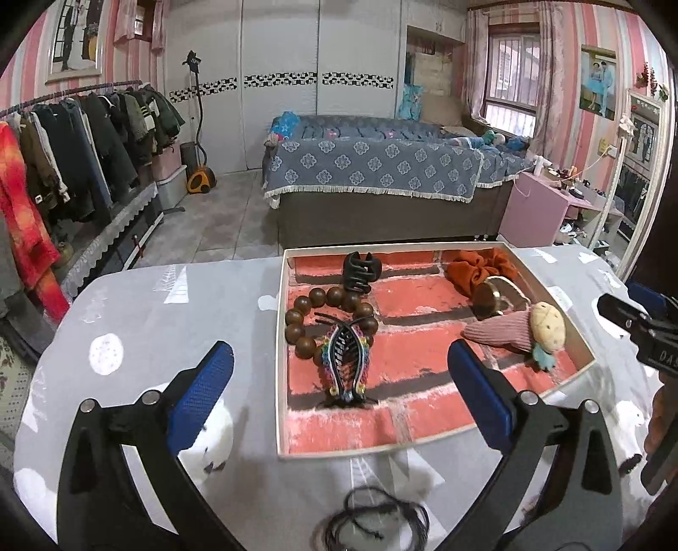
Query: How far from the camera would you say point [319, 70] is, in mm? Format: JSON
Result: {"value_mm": 2457}
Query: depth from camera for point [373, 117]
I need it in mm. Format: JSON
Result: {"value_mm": 2730}
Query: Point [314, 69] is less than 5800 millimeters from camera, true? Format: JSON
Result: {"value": true}
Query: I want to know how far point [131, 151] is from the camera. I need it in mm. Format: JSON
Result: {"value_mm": 1247}
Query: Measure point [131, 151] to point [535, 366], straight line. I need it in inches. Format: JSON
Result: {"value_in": 84.9}
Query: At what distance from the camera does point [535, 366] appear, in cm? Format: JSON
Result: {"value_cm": 21.2}
